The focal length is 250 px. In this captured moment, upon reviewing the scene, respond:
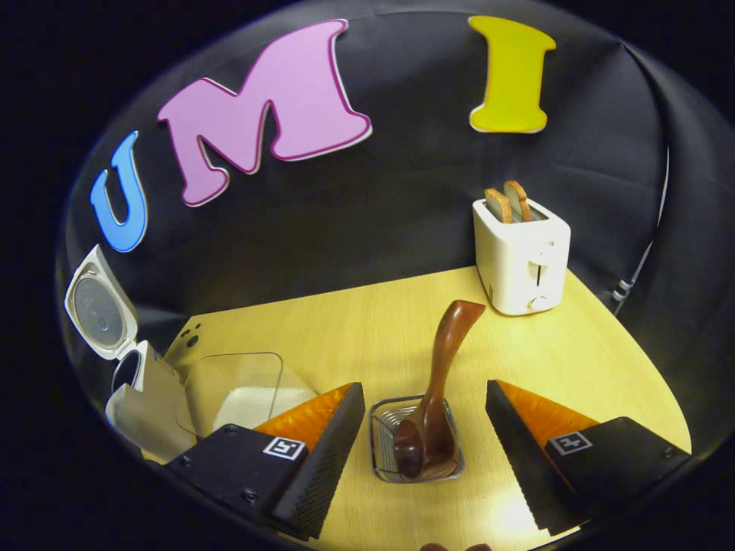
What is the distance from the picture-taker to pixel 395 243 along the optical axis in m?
0.486

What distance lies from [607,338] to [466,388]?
9.79 inches

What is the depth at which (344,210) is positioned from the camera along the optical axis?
42.6 cm

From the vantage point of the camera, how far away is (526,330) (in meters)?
0.319

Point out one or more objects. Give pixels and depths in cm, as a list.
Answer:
- chopstick holder (383, 440): 19.0 cm

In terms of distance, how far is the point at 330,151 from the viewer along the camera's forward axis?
33.3cm

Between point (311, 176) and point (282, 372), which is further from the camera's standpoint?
point (311, 176)

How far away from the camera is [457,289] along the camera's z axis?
470 mm

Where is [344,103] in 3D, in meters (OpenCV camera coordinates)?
(-0.050, -0.277, 0.271)

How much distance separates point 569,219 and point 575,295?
188 millimetres

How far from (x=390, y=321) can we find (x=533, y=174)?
0.425m

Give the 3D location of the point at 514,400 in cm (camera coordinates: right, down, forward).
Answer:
(7.3, 7.5, 9.5)

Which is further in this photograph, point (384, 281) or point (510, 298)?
point (384, 281)

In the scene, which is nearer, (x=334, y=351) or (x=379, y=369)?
(x=379, y=369)

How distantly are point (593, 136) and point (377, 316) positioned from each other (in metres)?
0.600

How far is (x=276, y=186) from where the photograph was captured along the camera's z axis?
37.3 cm

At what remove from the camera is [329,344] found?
43.7cm

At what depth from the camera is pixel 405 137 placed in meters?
0.326
